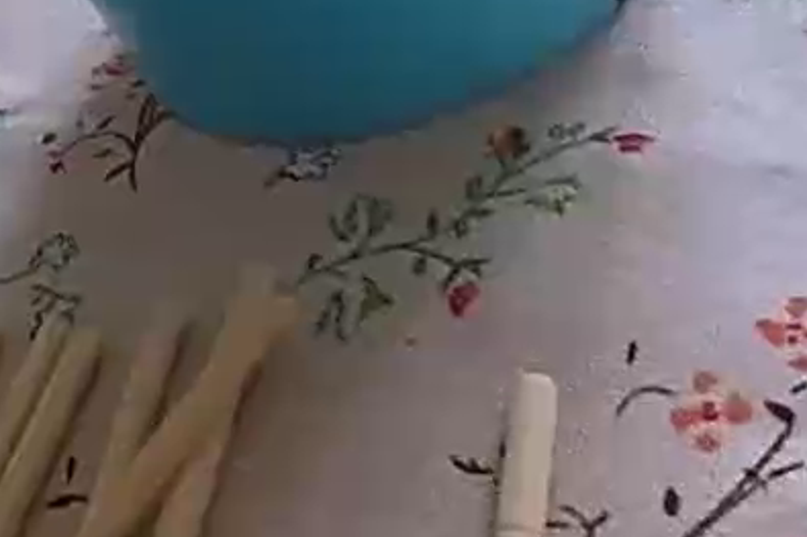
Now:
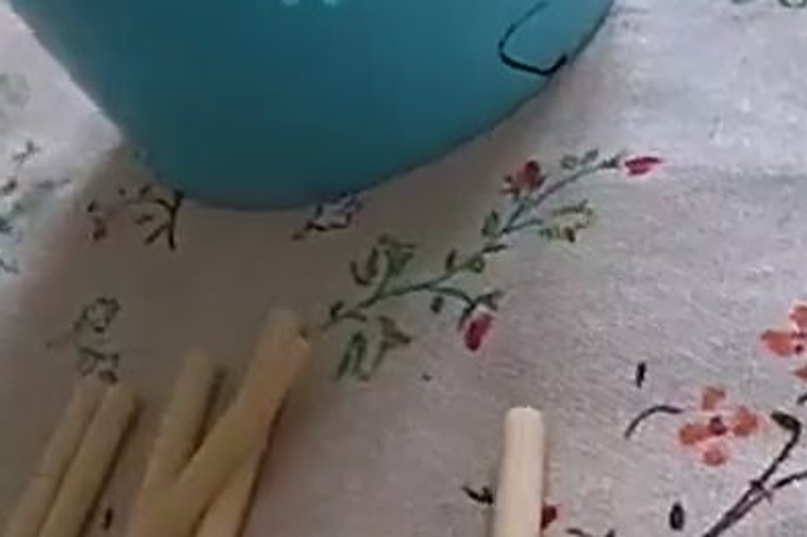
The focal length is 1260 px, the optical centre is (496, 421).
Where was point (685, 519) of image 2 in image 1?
[679, 504]
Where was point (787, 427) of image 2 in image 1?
[781, 417]
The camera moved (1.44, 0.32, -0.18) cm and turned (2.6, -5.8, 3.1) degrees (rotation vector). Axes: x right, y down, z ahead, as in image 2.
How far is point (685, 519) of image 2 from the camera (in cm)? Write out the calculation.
In image 1: (679, 504)
Lens distortion: small
Corrected for the turn = (679, 504) rotated by (-2.6, 5.8, -3.1) degrees = (819, 550)
Disparity in x = 819 - 685 = 134 px
Pixels from centre = 819 - 496 = 323 px
Depth = (focal length * move right - pixels from centre * move ahead) / disparity = (1260 * 1.44 - 323 * (-0.18)) / 134 = (1814.4 - (-58.14)) / 134 = 1872.54 / 134 = 14.0 cm
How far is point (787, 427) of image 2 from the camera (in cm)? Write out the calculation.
In image 1: (781, 417)
Lens distortion: small
Corrected for the turn = (781, 417) rotated by (-2.6, 5.8, -3.1) degrees = (920, 456)
Disparity in x = 920 - 787 = 133 px
Pixels from centre = 920 - 496 = 424 px
Depth = (focal length * move right - pixels from centre * move ahead) / disparity = (1260 * 1.44 - 424 * (-0.18)) / 133 = (1814.4 - (-76.32)) / 133 = 1890.72 / 133 = 14.2 cm
